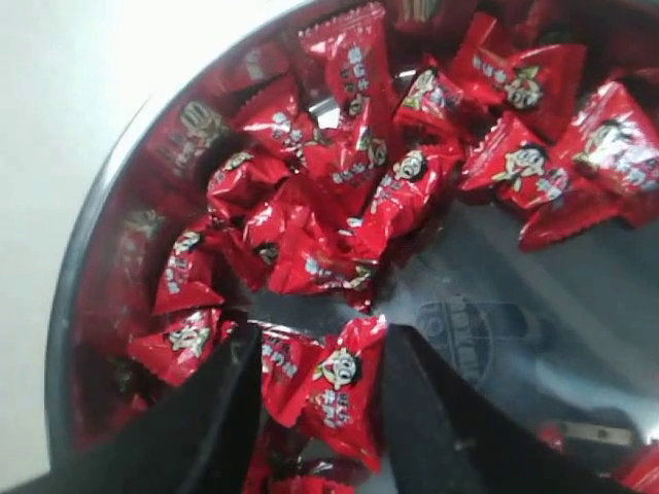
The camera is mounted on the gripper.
How far from the camera would you say point (89, 323) is? A rough figure will do. Use a full sentence.
Answer: From where the picture was taken, point (89, 323) is about 7 in away.
Point to any red candies, then give the depth in inches.
Answer: (332, 382), 6 in
What is the depth value of point (315, 260)? A rough figure will do. Use a full sentence.
Answer: Relative to the camera, point (315, 260) sits at a depth of 6 in.
